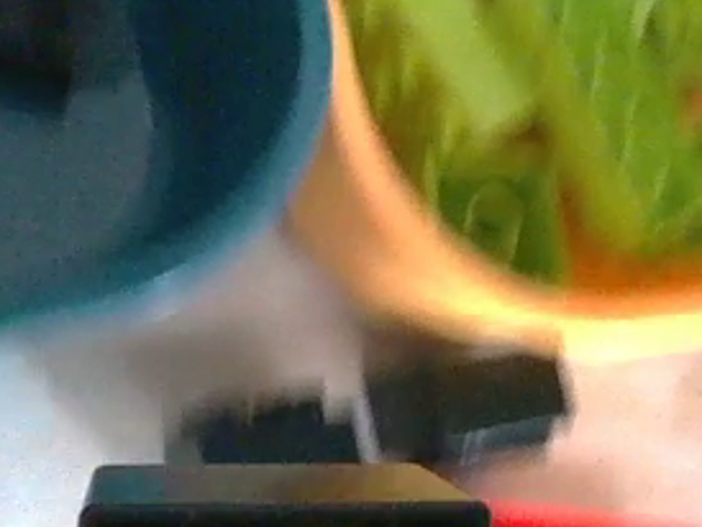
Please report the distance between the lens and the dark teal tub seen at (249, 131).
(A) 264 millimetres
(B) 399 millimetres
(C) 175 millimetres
(C) 175 millimetres
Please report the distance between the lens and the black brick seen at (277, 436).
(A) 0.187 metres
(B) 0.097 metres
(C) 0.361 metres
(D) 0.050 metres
(A) 0.187 metres
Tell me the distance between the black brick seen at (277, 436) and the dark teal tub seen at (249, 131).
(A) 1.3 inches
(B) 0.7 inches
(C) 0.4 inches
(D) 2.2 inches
(D) 2.2 inches
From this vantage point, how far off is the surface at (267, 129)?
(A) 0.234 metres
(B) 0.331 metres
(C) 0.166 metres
(C) 0.166 metres
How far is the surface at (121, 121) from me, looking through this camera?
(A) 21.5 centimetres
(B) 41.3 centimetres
(A) 21.5 centimetres
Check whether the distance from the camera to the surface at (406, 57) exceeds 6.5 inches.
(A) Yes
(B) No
(A) Yes
